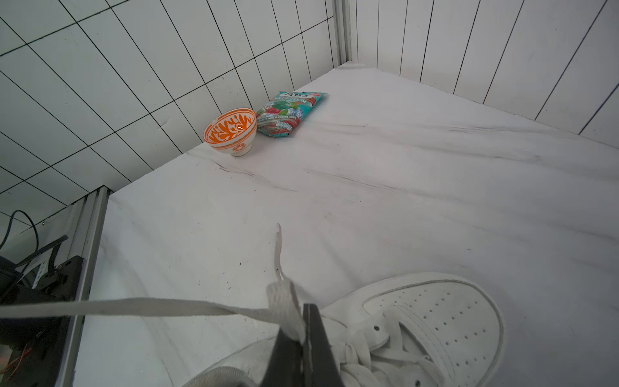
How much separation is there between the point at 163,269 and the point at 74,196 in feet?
1.29

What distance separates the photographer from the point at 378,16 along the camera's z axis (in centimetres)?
49.6

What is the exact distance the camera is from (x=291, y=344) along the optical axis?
71 millimetres

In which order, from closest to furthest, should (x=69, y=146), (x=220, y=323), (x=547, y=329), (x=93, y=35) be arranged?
(x=547, y=329)
(x=220, y=323)
(x=93, y=35)
(x=69, y=146)

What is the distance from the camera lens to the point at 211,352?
0.797ft

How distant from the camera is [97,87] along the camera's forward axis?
432 mm

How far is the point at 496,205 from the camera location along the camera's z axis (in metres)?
0.26

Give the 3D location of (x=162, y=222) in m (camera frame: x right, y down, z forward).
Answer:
(-0.256, 0.050, 0.401)

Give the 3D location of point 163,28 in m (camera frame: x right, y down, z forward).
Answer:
(-0.276, -0.310, 0.435)

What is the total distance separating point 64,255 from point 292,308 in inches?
21.97

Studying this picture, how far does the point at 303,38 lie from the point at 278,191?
0.44 m

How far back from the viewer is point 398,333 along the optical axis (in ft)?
0.51

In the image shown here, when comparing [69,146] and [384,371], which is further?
[69,146]

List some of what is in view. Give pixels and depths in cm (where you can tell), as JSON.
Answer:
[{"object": "orange-patterned ceramic bowl", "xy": [230, 132]}, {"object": "marble-patterned tabletop", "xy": [401, 183], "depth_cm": 31.5}, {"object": "white low-top sneaker", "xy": [435, 312], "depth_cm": 16.6}]

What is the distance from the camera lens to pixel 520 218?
0.24m

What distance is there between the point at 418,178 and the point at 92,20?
60.8 centimetres

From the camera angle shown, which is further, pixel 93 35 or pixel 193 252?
pixel 93 35

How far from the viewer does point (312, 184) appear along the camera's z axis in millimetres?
361
